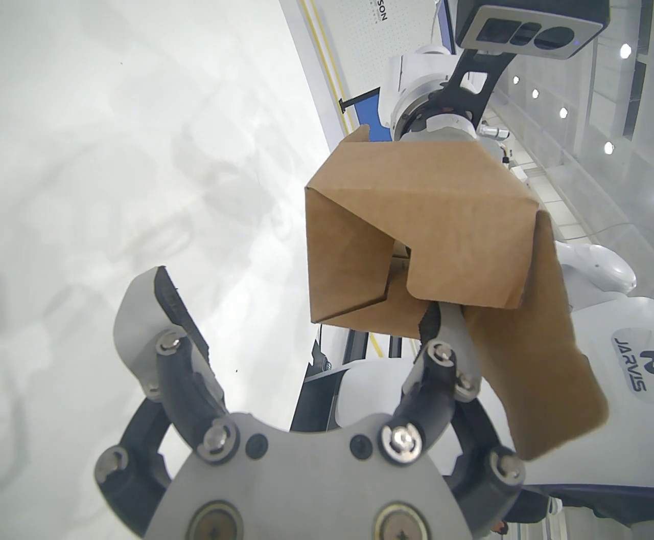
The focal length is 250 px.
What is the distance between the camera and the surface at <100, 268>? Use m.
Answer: 0.175 metres.
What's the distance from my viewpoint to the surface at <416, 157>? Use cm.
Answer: 10.9 centimetres.
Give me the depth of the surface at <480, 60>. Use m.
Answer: 0.155 metres.
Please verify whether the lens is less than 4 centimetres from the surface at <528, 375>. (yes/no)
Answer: No.
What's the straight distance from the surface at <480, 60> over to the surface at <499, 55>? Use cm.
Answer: 1.2 centimetres.
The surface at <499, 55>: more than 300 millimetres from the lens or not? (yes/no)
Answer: No.
